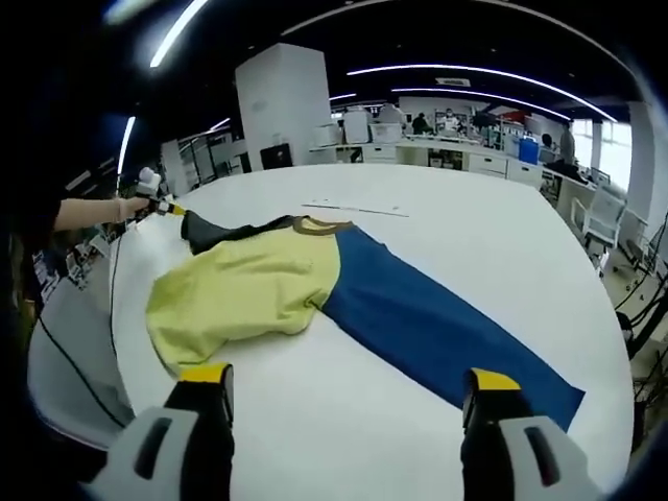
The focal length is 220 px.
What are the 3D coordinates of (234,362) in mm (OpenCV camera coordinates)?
(-117, 101, 194)

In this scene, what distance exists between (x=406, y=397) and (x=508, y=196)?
0.693 m

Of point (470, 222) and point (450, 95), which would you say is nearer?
point (470, 222)

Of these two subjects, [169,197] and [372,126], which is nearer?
[169,197]

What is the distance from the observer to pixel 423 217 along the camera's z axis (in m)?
0.433

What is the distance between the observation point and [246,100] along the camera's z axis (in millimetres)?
2348

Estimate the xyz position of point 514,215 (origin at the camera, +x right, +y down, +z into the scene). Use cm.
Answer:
(41.7, -12.6, 42.0)

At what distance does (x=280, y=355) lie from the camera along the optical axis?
0.201 metres

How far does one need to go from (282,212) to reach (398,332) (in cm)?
45.4

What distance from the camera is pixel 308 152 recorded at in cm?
272.8

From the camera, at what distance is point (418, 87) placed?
412.7 centimetres

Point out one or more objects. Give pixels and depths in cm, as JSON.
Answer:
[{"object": "big white table", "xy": [459, 230], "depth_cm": 37.4}, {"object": "thin pale strip", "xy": [355, 209], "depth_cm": 50.4}]

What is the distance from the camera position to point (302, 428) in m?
0.138

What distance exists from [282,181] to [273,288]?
76.6 centimetres

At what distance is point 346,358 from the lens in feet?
0.635

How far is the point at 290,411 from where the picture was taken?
0.151 m

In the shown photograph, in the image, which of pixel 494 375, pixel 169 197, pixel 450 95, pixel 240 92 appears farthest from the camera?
pixel 450 95

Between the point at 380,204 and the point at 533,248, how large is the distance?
36.3 cm
